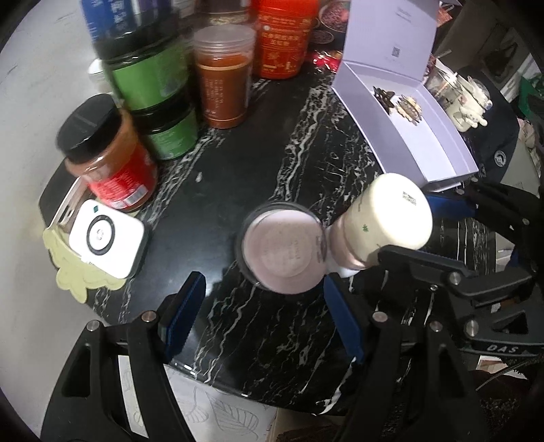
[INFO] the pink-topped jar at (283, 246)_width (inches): 2.5
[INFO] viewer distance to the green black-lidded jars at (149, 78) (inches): 4.4
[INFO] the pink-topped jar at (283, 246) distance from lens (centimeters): 13.1
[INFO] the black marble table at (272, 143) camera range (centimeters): 23.5
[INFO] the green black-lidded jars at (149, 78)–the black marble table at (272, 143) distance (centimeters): 15.6
